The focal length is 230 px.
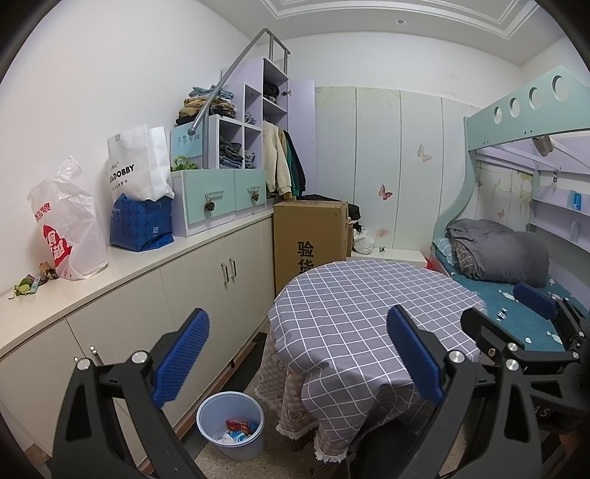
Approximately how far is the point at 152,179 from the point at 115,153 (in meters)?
0.229

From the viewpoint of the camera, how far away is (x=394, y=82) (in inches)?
59.33

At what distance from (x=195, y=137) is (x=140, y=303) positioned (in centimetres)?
86.9

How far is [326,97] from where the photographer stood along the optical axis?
1.726m

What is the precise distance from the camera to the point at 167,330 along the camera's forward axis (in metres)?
0.686

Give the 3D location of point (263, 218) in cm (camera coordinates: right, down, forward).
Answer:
(-19.8, -16.5, 136.6)

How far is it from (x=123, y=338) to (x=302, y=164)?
1820mm

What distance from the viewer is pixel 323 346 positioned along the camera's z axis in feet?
1.306

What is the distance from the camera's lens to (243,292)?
1.211 meters

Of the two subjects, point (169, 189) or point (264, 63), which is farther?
point (264, 63)

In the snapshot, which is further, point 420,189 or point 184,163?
point 420,189

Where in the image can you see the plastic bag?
(68,225)

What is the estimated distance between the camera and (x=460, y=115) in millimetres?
1387

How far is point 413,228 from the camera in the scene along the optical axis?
184.2 cm

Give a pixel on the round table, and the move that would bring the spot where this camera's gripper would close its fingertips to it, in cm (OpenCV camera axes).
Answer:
(369, 306), offset (18.0, 11.5, 39.8)

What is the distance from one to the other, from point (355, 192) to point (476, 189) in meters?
1.168

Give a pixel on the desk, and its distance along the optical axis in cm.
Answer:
(122, 265), 59.5 cm

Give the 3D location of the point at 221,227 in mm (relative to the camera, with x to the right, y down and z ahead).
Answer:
(-372, -89, 1083)

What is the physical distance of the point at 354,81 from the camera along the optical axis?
1615mm

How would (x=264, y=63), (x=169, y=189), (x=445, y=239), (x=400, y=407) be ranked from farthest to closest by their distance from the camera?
(x=445, y=239), (x=264, y=63), (x=169, y=189), (x=400, y=407)
